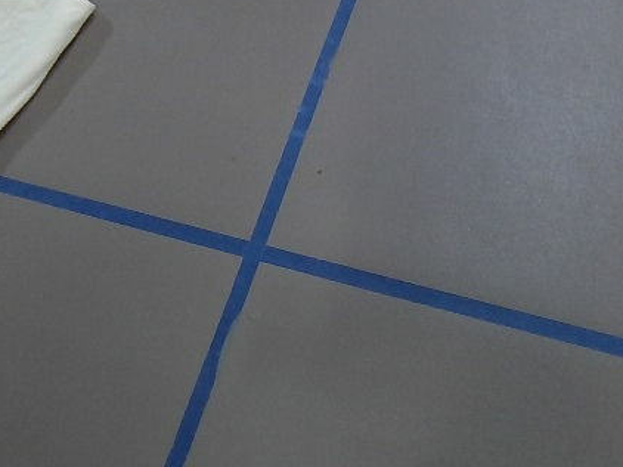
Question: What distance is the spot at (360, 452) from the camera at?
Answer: approximately 0.34 m

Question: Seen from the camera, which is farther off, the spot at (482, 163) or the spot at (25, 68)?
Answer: the spot at (25, 68)

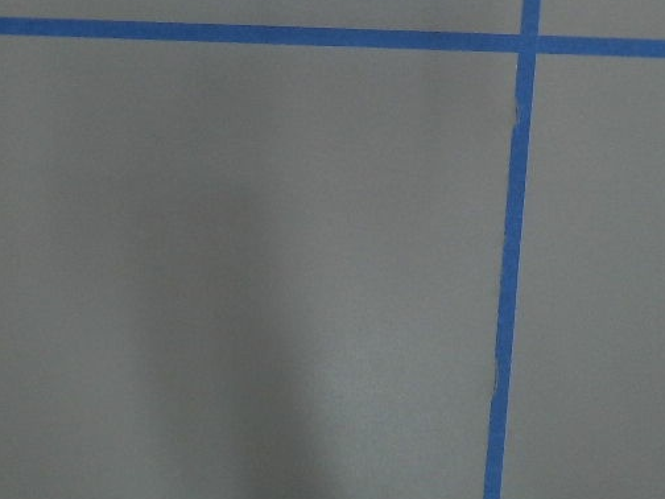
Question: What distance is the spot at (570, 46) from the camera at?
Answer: approximately 0.34 m

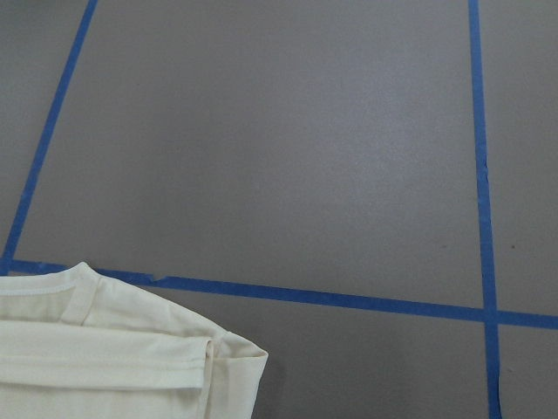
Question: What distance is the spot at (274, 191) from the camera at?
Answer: approximately 0.35 m

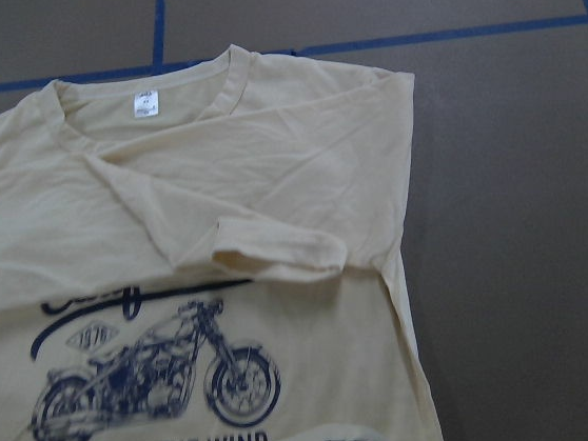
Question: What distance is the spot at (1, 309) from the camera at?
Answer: approximately 0.37 m

